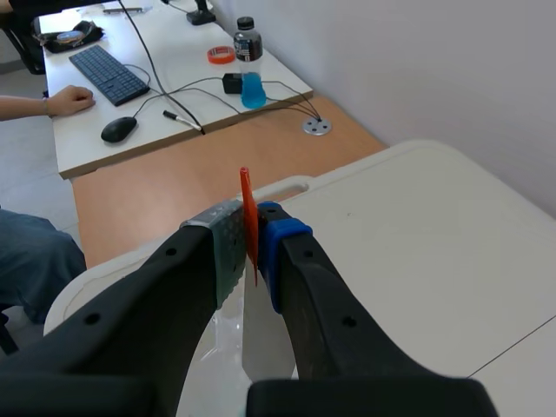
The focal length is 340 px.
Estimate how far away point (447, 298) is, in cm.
33.8
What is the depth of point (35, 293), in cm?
92.8
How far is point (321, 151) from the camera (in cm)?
81.8
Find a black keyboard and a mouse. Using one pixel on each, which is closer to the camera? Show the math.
Black keyboard: at (120, 86), depth: about 100.5 cm
Mouse: at (118, 129), depth: about 85.0 cm
Compare the depths: 85.0 < 100.5
Answer: mouse
